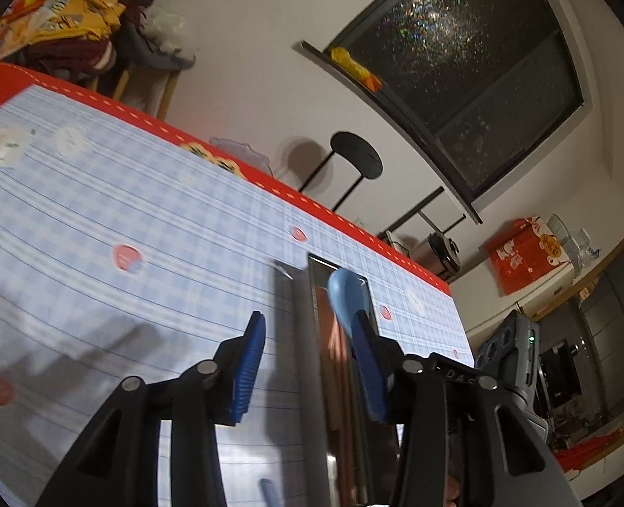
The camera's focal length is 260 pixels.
(1) what is distance of the point at (126, 139) to the camera
Options: 2.4 cm | 11.0 cm | 23.5 cm | 5.2 cm
Solution: 23.5 cm
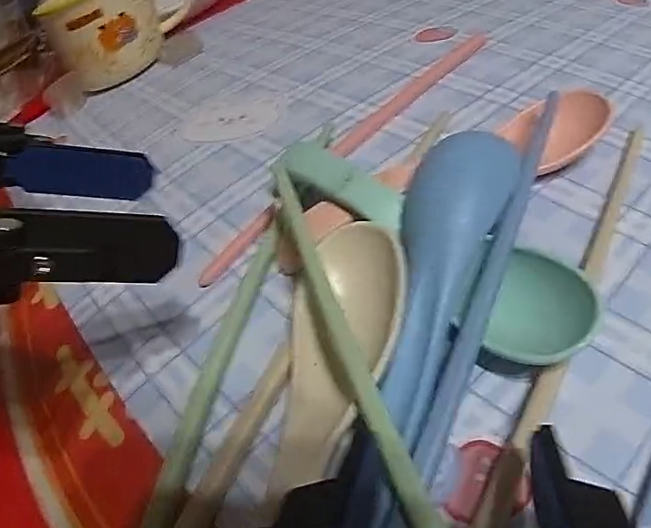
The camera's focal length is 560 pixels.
(2) what is distance of the point at (192, 406) to the camera
Options: 17.6 cm | 12.2 cm
Solution: 17.6 cm
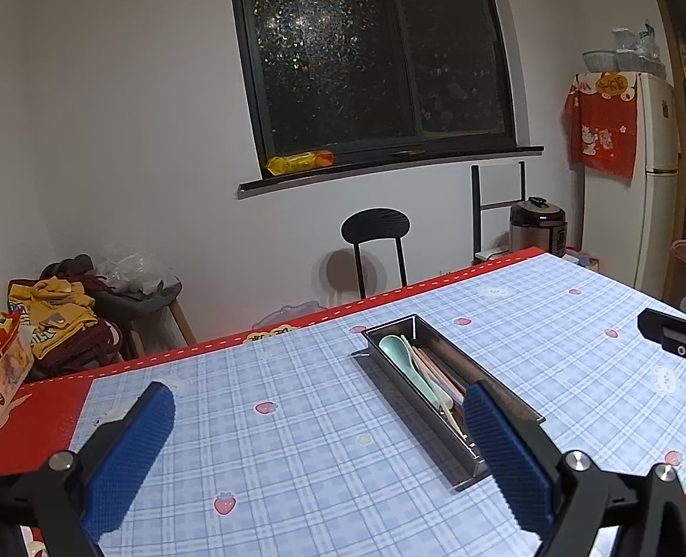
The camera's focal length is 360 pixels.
(3) what is distance of the point at (191, 90) to the camera
Options: 58.7 cm | 108.4 cm | 200.2 cm
Solution: 108.4 cm
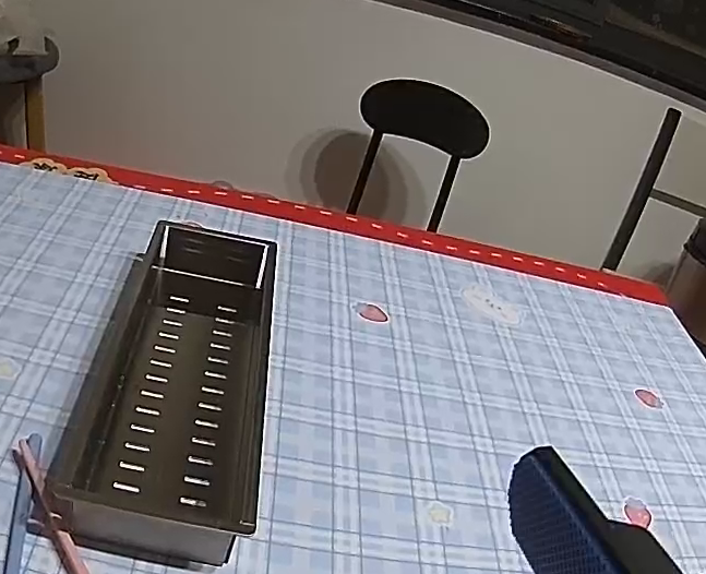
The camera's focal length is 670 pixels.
(4) what is distance of the point at (667, 85) to the camera
Options: 140.7 cm | 243.3 cm | 727.1 cm | 420.5 cm
Solution: 140.7 cm
